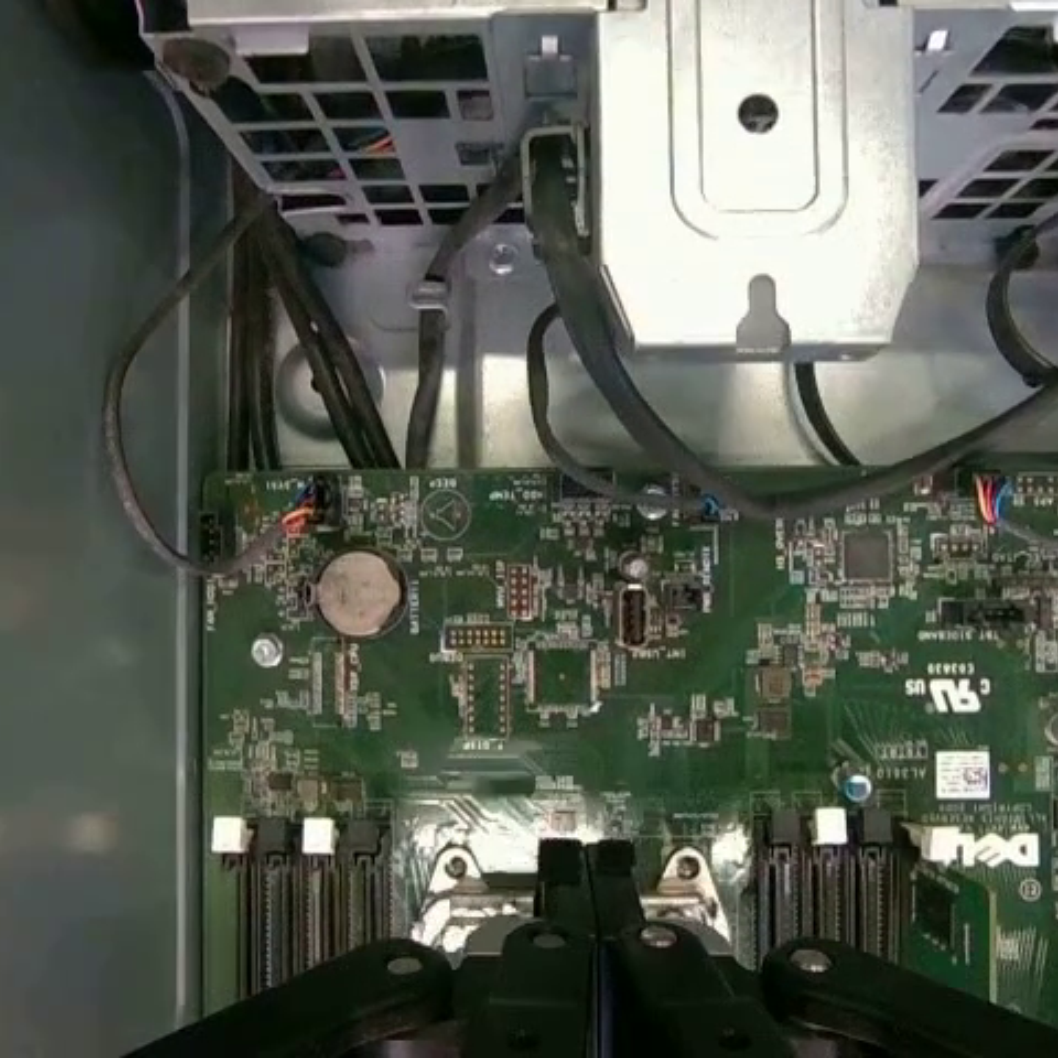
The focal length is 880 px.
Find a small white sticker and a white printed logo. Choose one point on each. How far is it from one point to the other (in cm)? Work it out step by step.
Small white sticker: at (964, 774), depth ≈ 20.9 cm
White printed logo: at (977, 849), depth ≈ 20.9 cm
Offset across the image ≈ 1.8 cm
Depth offset = 20.9 - 20.9 = 0.0 cm
Distance = √(offset across the image² + depth offset²) = √(1.8² + 0.0²) = 1.8 cm
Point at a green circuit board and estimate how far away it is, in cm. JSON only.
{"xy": [415, 684], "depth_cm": 21.3}
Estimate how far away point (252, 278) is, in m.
0.229
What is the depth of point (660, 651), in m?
0.212
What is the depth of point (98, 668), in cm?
17.2
